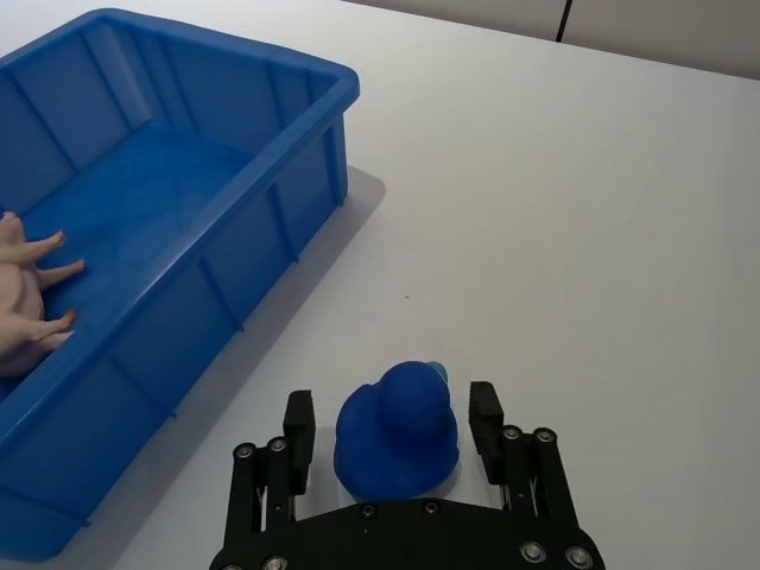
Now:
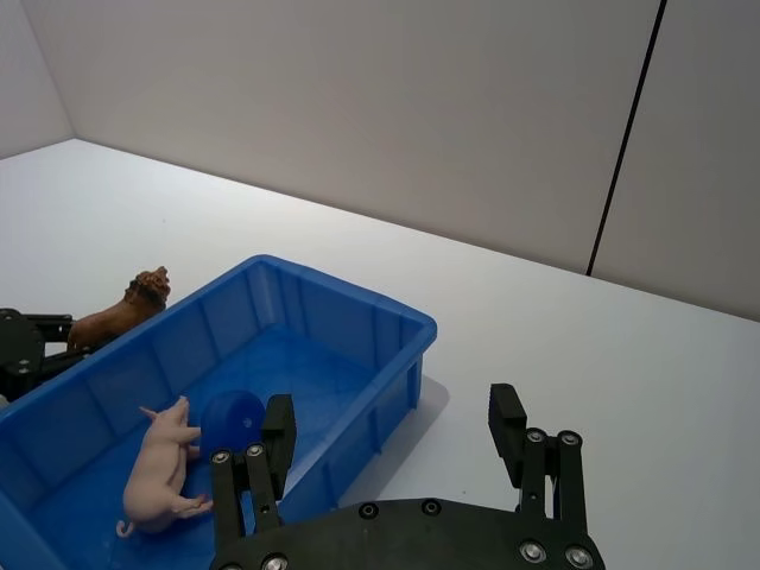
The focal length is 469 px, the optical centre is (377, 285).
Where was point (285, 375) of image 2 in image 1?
[169, 182]
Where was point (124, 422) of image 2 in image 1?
out of view
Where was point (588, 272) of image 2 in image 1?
[558, 37]
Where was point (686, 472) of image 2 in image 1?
[677, 249]
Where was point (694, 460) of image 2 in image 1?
[686, 236]
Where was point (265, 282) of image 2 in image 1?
[120, 54]
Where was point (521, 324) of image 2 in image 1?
[477, 101]
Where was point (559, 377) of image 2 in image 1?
[525, 157]
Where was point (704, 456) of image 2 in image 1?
[698, 231]
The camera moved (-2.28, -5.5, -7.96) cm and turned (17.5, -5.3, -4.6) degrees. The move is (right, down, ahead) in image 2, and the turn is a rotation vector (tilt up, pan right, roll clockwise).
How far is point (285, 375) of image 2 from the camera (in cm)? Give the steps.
In image 1: (169, 182)
Lens distortion: small
With the camera's turn undone = (169, 182) rotated by (-17.5, 5.3, 4.6) degrees = (226, 314)
Shift in y = 314 - 375 = -61 px
Pixels from centre = 314 - 285 = 29 px
Depth = (focal length * move down - pixels from centre * move ahead) / shift = (469 * (-5.5) - 29 * (-7.96)) / (-61) = (-2579.5 - (-230.84)) / (-61) = -2348.66 / (-61) = 38.5 cm
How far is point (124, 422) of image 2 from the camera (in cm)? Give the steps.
In image 1: out of view, so can't triangulate
Depth by eye ~ 32.9 cm
